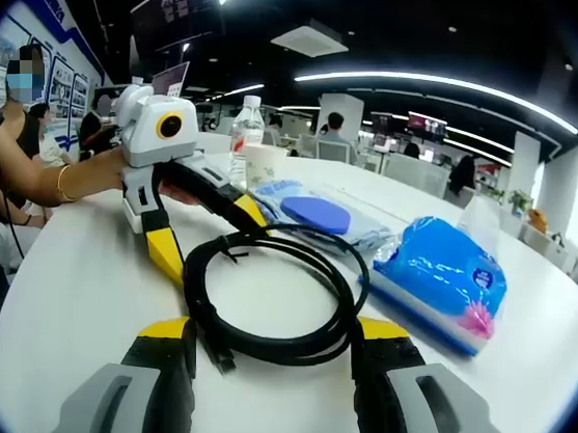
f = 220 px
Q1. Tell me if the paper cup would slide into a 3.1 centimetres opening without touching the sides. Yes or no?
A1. No

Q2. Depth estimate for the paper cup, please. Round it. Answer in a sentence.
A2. I'd say 35 centimetres.

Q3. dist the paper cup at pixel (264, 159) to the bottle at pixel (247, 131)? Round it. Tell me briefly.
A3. Estimated: 8 centimetres.

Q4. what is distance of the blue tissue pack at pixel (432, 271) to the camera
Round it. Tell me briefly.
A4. Roughly 13 centimetres.

